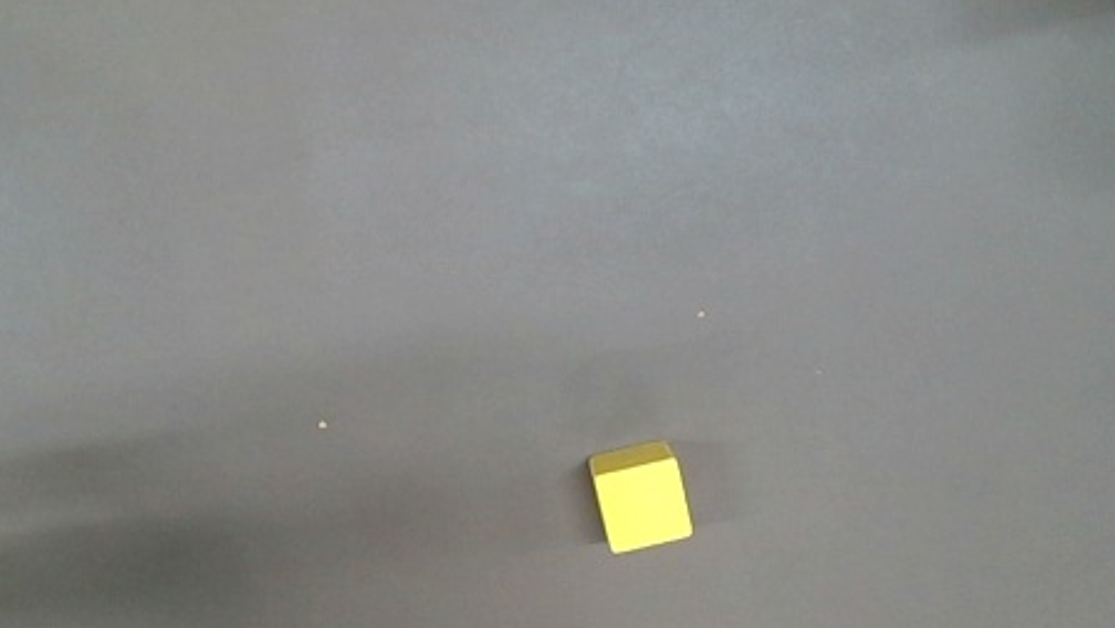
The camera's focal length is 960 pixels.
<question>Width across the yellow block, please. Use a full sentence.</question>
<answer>Edge to edge, the yellow block spans 52 millimetres.</answer>
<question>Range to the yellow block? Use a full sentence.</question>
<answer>Looking through the camera, the yellow block is about 557 millimetres away.</answer>
